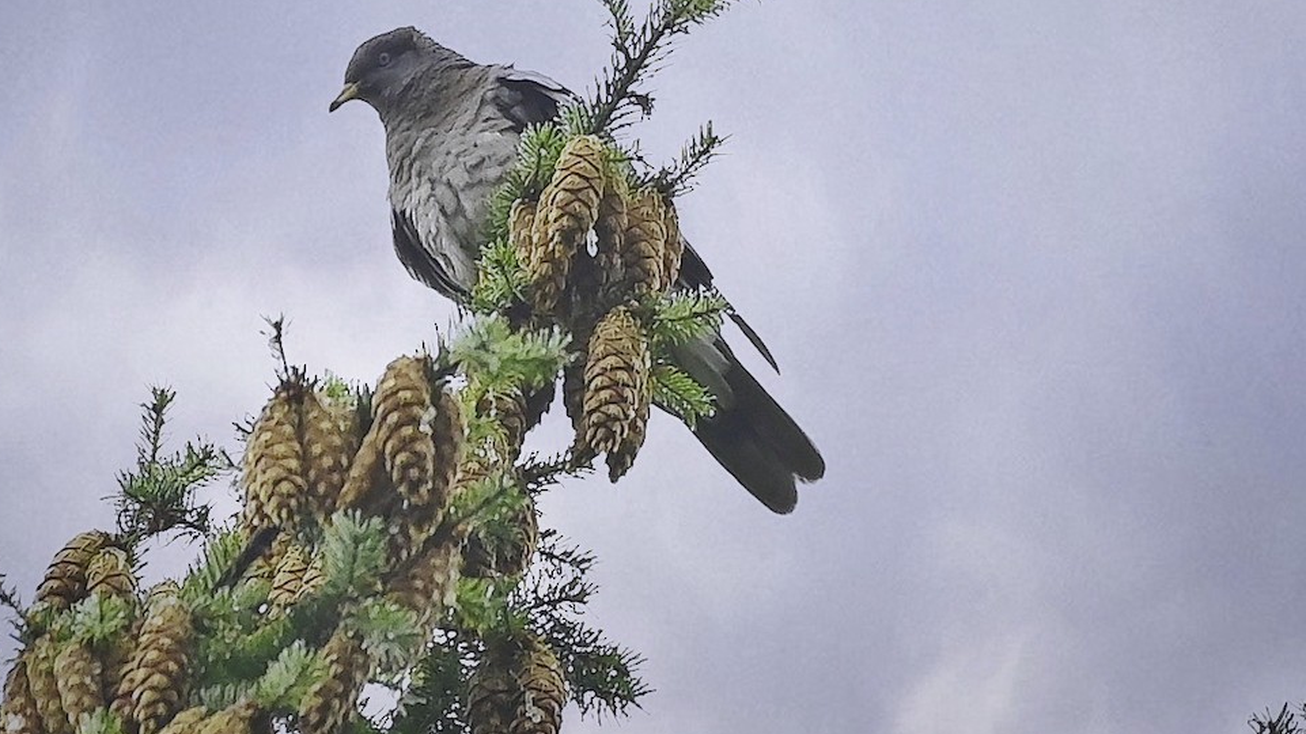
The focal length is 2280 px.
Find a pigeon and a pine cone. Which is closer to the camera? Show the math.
Pigeon: pixel (453, 218), depth ≈ 140.2 cm
Pine cone: pixel (567, 214), depth ≈ 97.7 cm
Compare the depths: 97.7 < 140.2
Answer: pine cone
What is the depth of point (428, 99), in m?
1.43
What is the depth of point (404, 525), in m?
0.85
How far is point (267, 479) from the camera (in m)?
0.85
